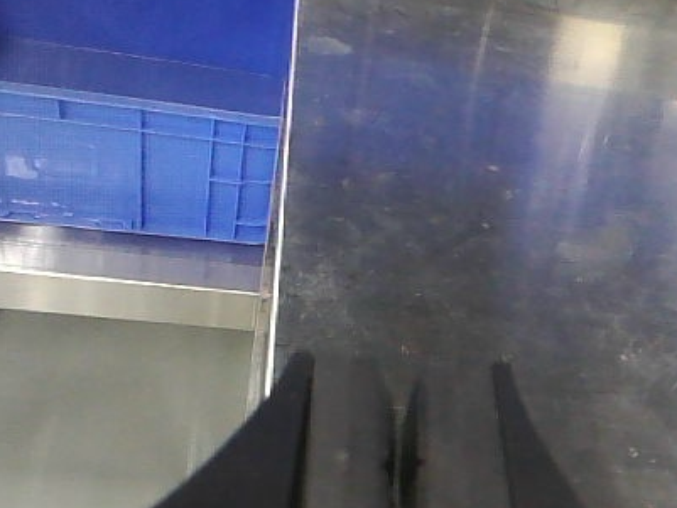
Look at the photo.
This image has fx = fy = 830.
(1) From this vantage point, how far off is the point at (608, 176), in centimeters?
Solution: 35.8cm from the camera.
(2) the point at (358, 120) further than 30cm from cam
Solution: Yes.
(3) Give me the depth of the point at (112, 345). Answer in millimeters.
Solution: It's 1335mm away.
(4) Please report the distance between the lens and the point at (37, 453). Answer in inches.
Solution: Estimated at 46.7in.
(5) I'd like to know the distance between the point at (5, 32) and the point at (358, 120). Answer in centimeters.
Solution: My estimate is 87.2cm.
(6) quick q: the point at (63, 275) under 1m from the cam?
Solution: Yes.
